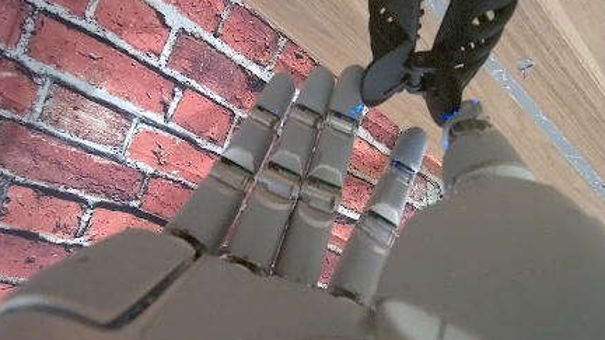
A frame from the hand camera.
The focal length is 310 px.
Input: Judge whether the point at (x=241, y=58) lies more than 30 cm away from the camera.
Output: yes
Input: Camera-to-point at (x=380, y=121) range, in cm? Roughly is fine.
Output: 62 cm
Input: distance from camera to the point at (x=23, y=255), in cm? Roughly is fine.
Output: 46 cm
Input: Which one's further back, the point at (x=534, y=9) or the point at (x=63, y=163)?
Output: the point at (x=63, y=163)
